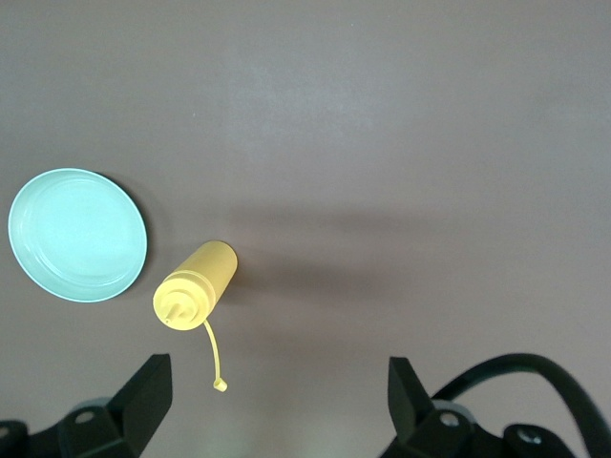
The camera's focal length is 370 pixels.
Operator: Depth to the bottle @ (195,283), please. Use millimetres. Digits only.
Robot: 397
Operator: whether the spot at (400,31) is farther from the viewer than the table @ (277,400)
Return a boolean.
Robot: False
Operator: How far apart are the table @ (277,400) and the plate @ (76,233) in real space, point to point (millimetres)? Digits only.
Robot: 410
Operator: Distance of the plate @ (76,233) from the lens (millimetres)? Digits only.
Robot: 548
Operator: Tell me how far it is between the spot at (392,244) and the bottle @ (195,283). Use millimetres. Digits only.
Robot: 294
